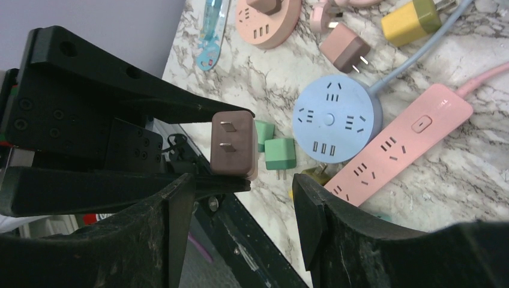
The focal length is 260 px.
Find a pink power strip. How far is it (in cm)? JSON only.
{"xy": [439, 110], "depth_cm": 24.5}
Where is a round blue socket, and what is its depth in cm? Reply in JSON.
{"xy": [338, 117], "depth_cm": 31.2}
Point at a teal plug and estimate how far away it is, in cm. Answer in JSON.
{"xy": [280, 147], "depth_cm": 37.7}
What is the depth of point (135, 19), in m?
0.566
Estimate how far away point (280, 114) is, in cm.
40.6
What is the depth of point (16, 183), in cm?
11.0
